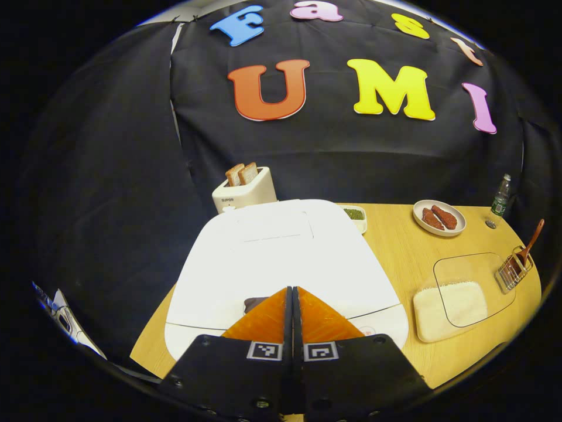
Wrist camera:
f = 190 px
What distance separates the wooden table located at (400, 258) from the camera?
372 mm.
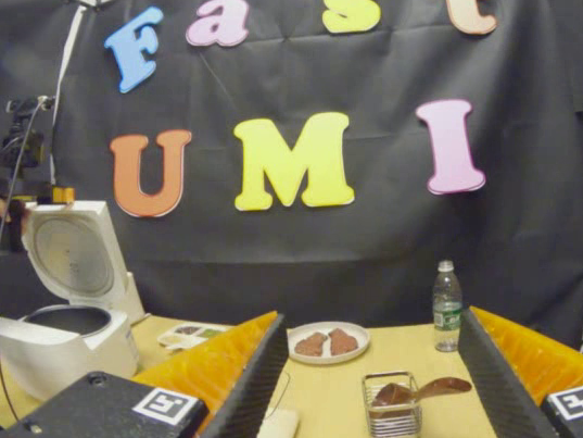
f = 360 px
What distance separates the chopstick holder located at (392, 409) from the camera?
383 mm.
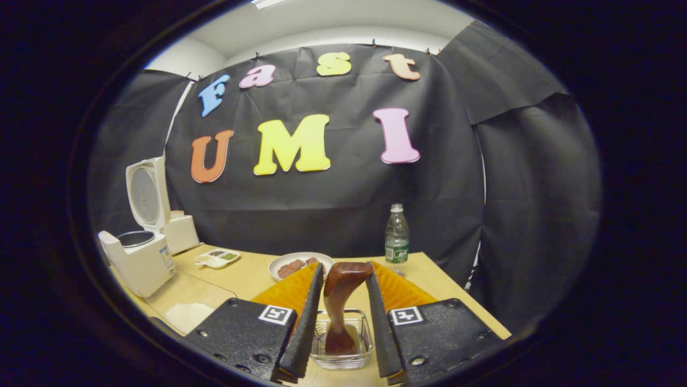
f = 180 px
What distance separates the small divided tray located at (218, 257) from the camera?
484 mm.
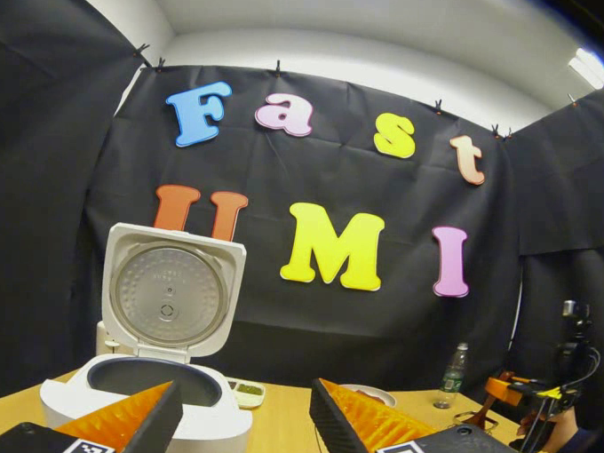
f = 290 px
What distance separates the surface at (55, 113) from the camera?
572 mm.
